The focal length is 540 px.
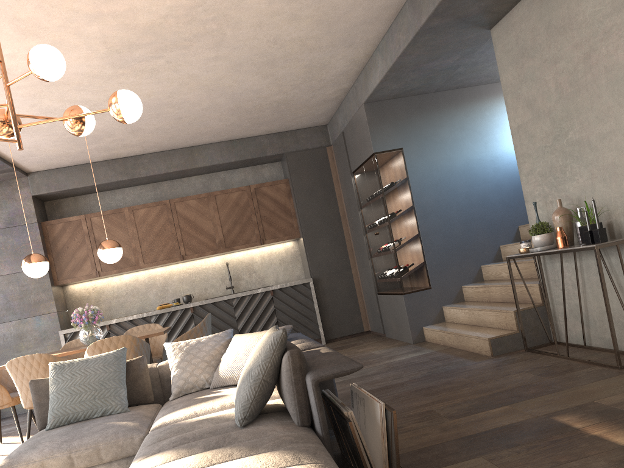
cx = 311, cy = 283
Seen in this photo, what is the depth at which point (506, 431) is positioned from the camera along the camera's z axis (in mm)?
2798

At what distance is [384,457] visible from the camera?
97.3 inches

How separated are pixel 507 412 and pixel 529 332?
1.79m

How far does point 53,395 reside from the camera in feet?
11.5

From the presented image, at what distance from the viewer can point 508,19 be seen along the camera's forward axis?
172 inches

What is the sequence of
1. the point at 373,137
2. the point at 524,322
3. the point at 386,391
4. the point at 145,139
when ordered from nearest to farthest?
the point at 386,391, the point at 524,322, the point at 373,137, the point at 145,139

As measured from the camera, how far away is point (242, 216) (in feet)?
25.0

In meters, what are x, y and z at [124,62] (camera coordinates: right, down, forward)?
(-1.57, -1.84, 4.49)

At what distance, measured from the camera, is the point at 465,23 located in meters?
4.40

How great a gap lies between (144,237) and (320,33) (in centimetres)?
390

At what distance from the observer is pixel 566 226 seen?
3969 millimetres

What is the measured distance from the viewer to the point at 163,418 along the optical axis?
317 cm

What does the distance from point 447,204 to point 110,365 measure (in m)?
4.12

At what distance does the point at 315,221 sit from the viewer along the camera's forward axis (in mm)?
7626

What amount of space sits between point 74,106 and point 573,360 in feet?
12.5

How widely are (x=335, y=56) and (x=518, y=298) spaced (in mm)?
2932

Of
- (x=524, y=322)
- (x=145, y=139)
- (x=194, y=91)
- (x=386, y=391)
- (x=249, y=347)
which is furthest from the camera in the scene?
(x=145, y=139)

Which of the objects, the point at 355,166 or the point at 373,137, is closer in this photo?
the point at 373,137

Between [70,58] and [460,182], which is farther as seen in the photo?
[460,182]

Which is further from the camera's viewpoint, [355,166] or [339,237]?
[339,237]

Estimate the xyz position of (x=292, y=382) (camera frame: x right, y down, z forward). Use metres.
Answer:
(-0.09, 0.45, 2.44)

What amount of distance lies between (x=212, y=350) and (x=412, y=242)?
306cm

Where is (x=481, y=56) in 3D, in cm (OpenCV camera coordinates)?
(166, -222, 529)
